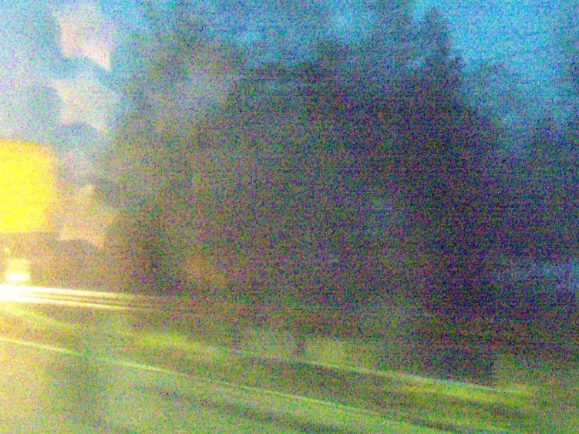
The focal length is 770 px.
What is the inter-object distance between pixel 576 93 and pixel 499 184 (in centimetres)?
3673

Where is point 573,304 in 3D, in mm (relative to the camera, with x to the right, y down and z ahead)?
(26964, 8065, 69716)

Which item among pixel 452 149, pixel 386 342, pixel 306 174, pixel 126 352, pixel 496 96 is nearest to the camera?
pixel 386 342

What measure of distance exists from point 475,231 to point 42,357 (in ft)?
190

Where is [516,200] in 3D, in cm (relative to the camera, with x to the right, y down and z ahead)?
(1944, -140, 6375)

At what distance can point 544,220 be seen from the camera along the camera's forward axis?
63624 mm

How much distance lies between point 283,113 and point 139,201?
16.6 meters

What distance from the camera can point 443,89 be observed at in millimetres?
45501

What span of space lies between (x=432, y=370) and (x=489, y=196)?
65.3ft

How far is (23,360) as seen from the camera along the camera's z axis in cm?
1135

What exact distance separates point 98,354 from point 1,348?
2074 millimetres

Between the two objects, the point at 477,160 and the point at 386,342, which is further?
the point at 477,160

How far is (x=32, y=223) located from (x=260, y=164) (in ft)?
80.1

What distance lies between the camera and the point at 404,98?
3837 cm

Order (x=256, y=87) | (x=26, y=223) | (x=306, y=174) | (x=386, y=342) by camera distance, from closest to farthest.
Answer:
1. (x=386, y=342)
2. (x=26, y=223)
3. (x=306, y=174)
4. (x=256, y=87)

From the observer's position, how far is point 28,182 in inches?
756

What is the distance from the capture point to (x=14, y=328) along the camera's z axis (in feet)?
51.1

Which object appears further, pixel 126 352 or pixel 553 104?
pixel 553 104

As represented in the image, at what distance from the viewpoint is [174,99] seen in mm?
53745

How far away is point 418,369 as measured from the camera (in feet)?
133

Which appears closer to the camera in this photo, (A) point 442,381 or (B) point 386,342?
(B) point 386,342

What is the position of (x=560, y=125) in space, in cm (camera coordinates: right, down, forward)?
(1394, -465, 3805)

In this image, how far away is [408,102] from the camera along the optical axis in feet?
135
